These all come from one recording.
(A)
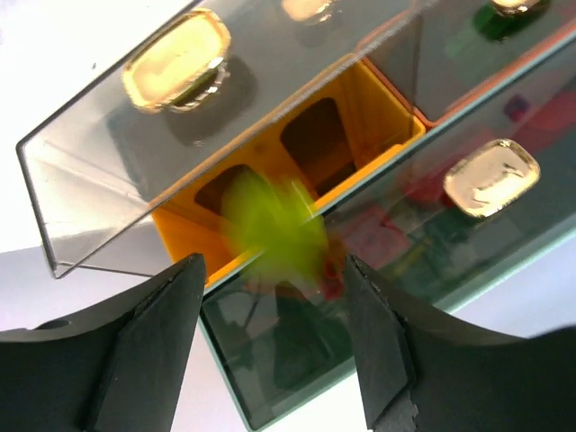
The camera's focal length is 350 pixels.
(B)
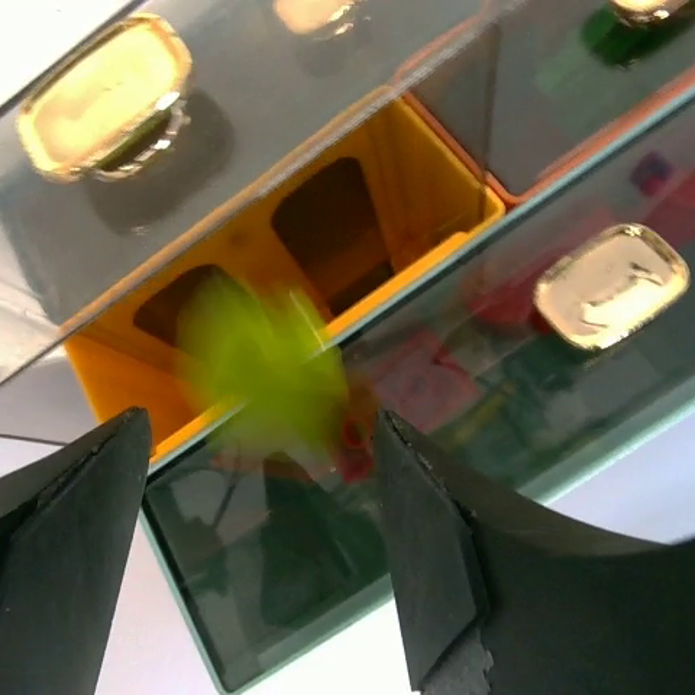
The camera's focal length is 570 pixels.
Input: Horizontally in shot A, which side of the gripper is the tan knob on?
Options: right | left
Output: left
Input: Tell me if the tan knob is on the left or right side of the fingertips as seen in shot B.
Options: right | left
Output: left
